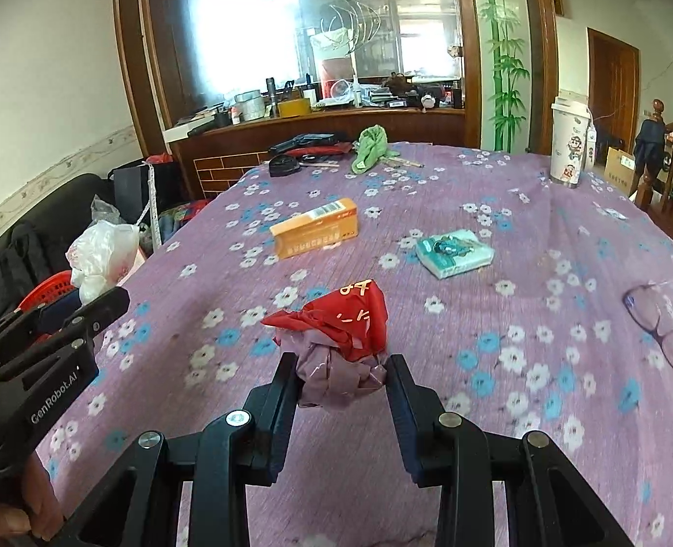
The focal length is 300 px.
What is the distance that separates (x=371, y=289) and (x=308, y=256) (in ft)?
0.781

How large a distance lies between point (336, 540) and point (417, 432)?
123mm

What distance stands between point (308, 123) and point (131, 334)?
0.822 metres

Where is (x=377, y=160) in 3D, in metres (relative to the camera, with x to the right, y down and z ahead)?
(0.091, -0.251, 0.630)

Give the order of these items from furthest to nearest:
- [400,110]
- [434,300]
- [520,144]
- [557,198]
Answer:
[520,144] > [400,110] > [557,198] > [434,300]

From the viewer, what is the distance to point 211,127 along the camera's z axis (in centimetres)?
103.4

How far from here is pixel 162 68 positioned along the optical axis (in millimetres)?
947

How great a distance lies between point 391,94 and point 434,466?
982mm

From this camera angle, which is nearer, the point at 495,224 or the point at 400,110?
the point at 495,224

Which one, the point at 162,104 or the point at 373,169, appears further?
the point at 162,104

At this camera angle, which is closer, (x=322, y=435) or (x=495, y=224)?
(x=322, y=435)

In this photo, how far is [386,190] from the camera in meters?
0.490

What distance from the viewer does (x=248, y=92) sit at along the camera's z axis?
952 mm

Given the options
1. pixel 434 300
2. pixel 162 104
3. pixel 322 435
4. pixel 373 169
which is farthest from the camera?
pixel 162 104

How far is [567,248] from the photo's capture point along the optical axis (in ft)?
0.999

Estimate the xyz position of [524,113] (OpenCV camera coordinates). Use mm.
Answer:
(643, -556, 777)

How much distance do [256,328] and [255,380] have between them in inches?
2.29

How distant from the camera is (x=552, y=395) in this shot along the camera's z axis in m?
0.168

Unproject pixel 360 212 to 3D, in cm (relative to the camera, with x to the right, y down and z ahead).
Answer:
(3.4, -8.9, 43.2)

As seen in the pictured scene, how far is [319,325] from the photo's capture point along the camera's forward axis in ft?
0.367

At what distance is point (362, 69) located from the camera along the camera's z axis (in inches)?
35.42

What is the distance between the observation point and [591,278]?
253 millimetres

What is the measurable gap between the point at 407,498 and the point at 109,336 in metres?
0.346
